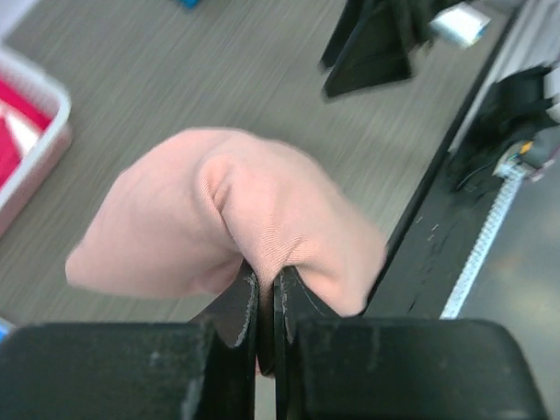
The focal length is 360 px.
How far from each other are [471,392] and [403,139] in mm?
619

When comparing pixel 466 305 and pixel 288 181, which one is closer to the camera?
pixel 288 181

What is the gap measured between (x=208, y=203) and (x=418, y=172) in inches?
20.76

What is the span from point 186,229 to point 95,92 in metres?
0.540

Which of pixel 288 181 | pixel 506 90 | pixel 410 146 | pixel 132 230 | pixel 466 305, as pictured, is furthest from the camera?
pixel 410 146

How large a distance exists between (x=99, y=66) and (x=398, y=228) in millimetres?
552

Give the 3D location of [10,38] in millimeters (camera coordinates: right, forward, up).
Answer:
(-442, 585, 282)

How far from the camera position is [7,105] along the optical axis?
1.650ft

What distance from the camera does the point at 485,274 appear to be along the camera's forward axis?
0.567m

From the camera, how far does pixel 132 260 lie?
0.169 meters

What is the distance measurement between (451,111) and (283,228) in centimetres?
59.6

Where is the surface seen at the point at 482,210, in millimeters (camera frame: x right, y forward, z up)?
(330, 588, 0)

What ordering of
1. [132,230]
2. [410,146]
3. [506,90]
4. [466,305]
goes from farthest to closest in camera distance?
[410,146]
[466,305]
[506,90]
[132,230]

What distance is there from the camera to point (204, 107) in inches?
23.10

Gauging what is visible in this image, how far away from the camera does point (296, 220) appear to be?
0.446 ft

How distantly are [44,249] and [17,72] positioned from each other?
9.76 inches

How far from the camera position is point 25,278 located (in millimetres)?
517

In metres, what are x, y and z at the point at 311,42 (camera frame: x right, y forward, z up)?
(0.054, 0.623, 0.289)

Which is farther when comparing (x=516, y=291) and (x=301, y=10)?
(x=301, y=10)

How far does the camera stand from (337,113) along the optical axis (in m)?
0.603

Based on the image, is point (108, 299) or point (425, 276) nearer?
point (108, 299)

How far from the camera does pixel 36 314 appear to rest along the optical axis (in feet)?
1.672

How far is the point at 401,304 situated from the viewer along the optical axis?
550 mm
